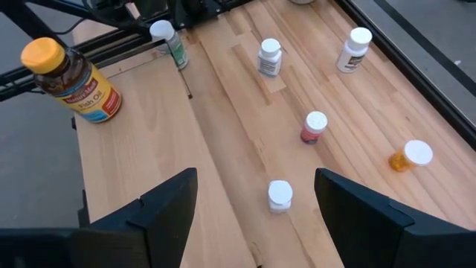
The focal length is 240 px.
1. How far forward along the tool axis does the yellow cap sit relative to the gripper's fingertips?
8.5 inches
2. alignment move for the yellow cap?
left: 9.9 inches and up: 1.9 inches
